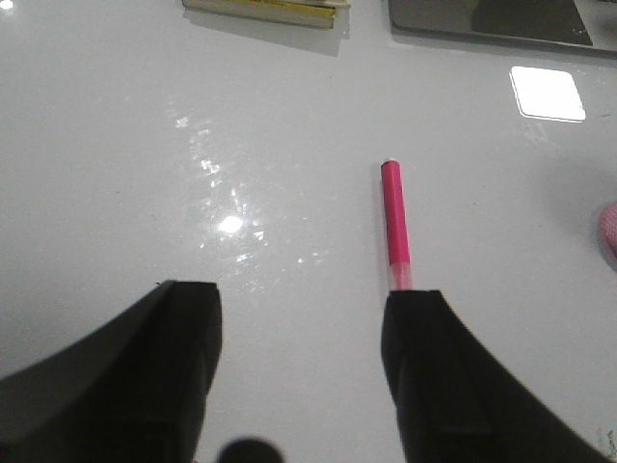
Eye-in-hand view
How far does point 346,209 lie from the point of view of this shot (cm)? 37.5 cm
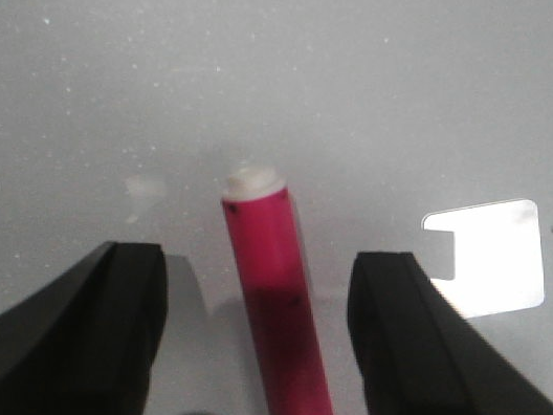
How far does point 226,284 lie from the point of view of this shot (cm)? 13.0 cm
